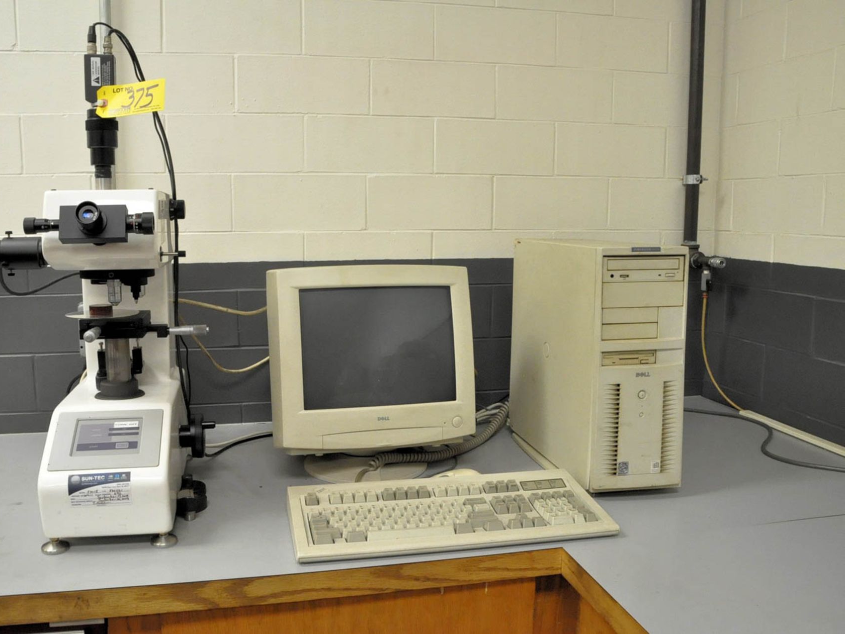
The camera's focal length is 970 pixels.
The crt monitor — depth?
1.63 meters.
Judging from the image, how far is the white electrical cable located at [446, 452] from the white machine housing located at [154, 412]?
0.54 meters.
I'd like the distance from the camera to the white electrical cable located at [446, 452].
1.70 meters.
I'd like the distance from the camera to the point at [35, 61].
1.82 meters.
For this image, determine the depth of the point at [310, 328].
1.61 meters.
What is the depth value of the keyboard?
1.43 meters.
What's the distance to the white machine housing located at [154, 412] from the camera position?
1.43 meters.
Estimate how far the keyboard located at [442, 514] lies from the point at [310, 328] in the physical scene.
0.38 meters.
